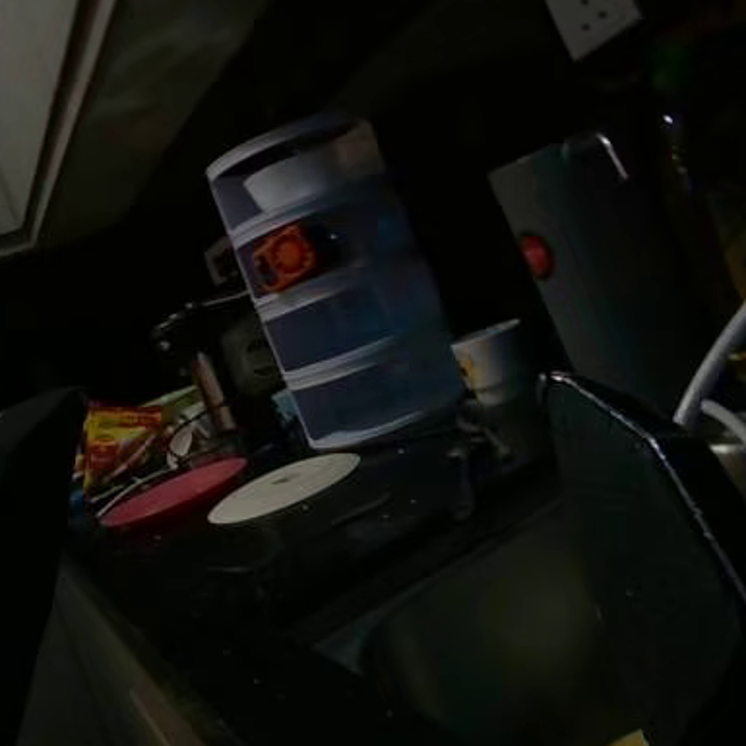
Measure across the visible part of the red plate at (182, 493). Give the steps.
Actual span ≈ 19.6 cm
Edge pixels: (105, 525), (243, 469)
Apparent span = √((243 − 105)² + (525 − 469)²) = 149 px
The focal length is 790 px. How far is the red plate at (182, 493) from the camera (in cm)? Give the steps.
Depth = focal length × actual span ÷ apparent span = 790 × 19.6 ÷ 149 = 103.9 cm
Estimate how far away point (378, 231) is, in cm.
99.2
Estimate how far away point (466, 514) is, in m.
0.626
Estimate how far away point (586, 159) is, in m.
0.650
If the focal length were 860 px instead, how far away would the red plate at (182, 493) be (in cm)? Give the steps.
Depth = focal length × actual span ÷ apparent span = 860 × 19.6 ÷ 149 = 113.1 cm
